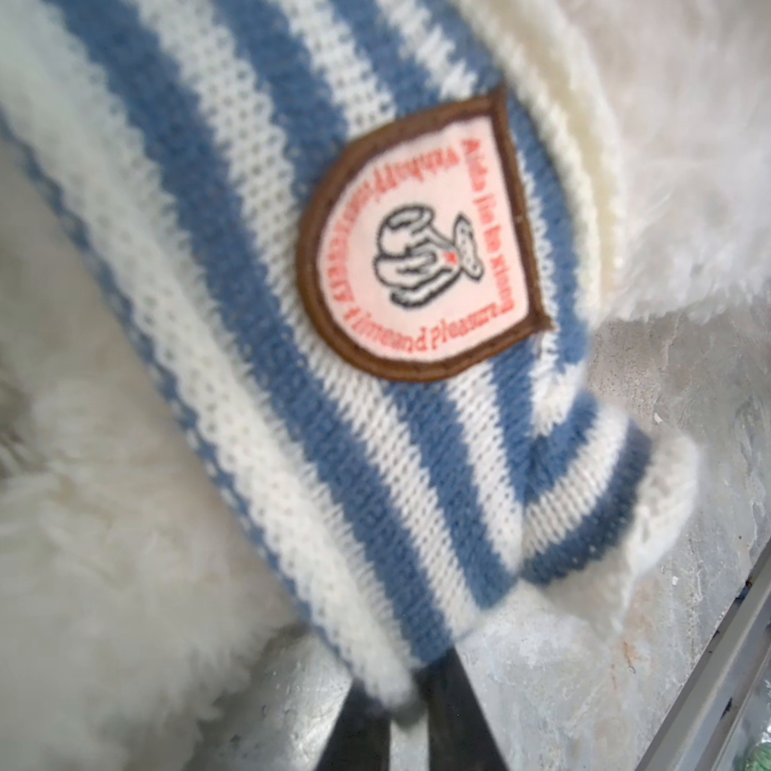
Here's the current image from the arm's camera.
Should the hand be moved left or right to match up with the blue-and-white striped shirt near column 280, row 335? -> left
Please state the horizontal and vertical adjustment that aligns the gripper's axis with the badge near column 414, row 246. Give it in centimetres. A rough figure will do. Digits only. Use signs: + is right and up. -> 0, 8
